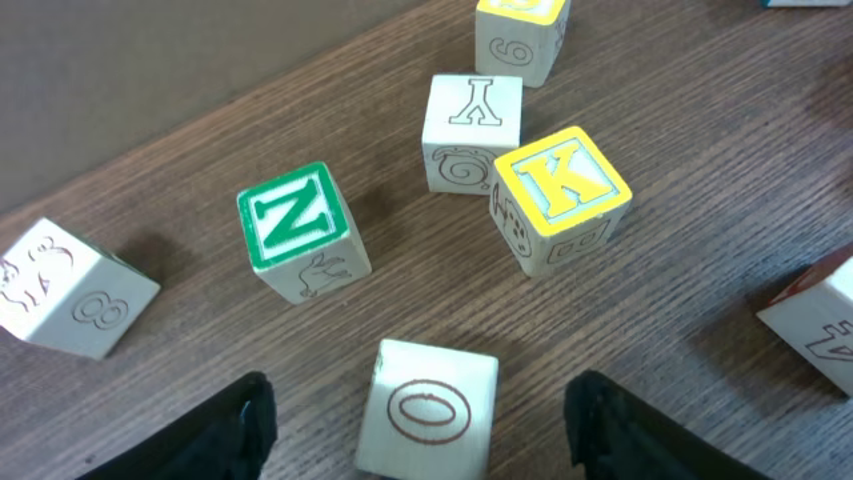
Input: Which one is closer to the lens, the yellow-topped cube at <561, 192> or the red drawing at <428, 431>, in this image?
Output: The red drawing.
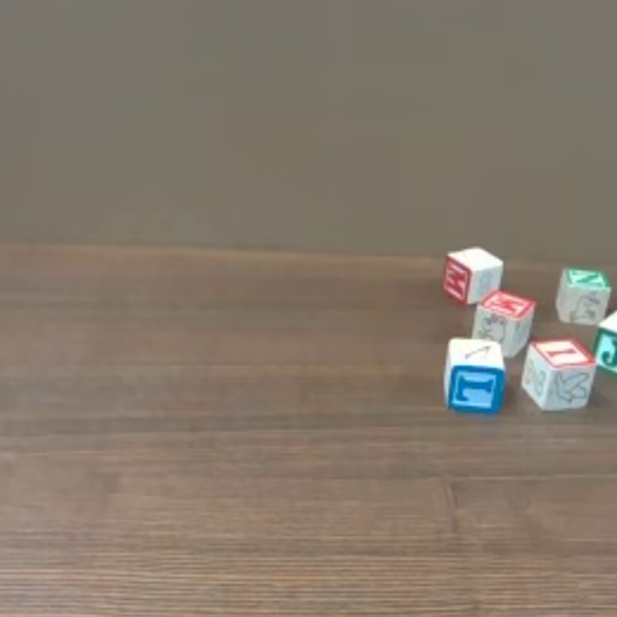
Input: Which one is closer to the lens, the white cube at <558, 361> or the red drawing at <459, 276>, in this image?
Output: The white cube.
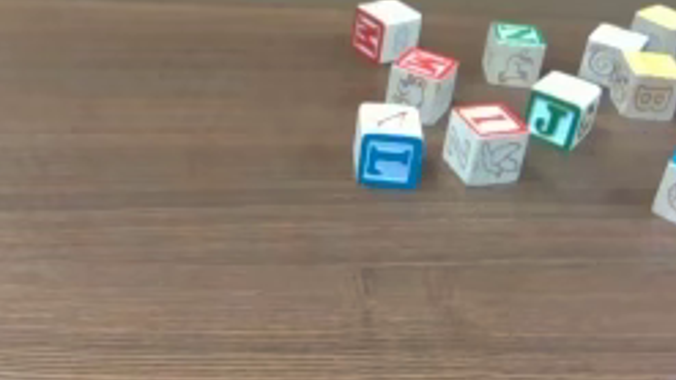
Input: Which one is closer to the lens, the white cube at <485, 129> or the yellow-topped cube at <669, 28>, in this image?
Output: The white cube.
